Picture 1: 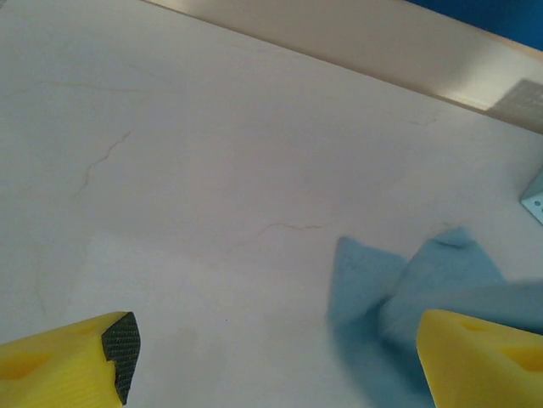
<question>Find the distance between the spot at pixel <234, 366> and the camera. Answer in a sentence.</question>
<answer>That's 34.4 centimeters.</answer>
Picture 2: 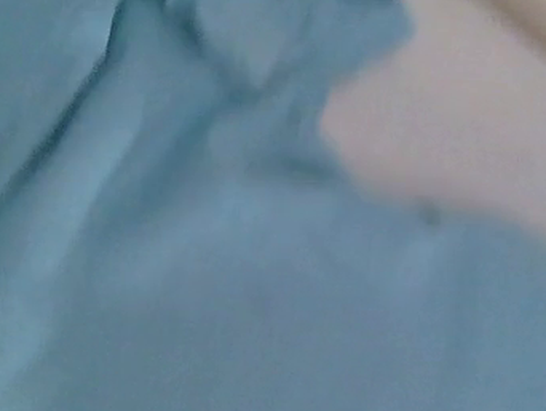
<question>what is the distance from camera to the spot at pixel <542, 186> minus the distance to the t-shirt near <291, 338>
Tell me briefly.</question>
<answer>Looks like 7.2 centimeters.</answer>
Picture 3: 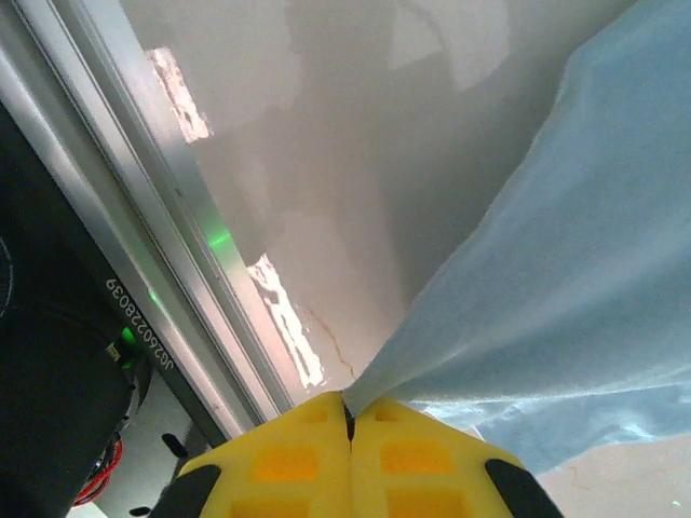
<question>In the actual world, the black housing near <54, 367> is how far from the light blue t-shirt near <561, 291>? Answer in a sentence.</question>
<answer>It comes to 15.7 centimeters.</answer>
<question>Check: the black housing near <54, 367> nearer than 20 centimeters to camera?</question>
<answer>yes</answer>
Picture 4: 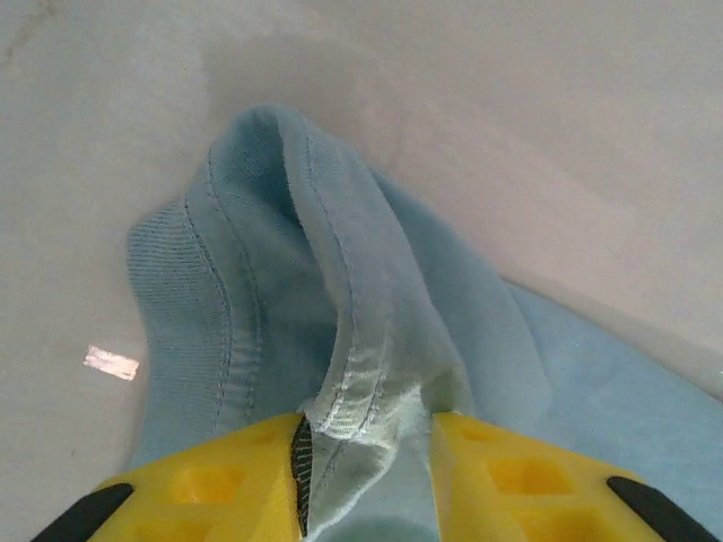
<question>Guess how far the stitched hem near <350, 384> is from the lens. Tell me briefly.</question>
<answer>Close to 8.5 centimeters.</answer>
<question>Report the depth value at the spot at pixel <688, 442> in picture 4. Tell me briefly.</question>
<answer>14.7 centimeters from the camera.</answer>
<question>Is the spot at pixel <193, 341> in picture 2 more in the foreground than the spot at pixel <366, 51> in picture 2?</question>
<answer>yes</answer>
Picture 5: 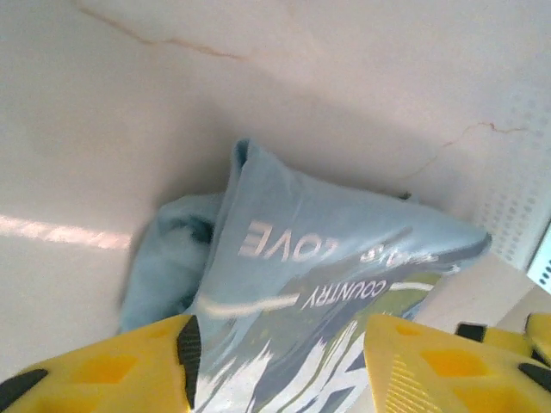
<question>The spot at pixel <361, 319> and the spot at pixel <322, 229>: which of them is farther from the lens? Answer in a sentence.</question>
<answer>My answer is the spot at pixel <361, 319>.</answer>
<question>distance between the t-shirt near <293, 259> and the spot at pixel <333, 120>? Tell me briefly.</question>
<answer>Somewhere around 6.8 centimeters.</answer>
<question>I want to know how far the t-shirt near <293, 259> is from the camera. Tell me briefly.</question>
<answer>Looks like 13.7 centimeters.</answer>
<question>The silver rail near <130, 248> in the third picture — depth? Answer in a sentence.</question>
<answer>It's about 15.3 centimeters away.</answer>
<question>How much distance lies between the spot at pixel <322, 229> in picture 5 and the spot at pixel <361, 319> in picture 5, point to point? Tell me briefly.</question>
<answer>About 10.5 centimeters, straight-line.</answer>
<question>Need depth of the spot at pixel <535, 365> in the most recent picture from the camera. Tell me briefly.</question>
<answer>6.2 centimeters, roughly.</answer>
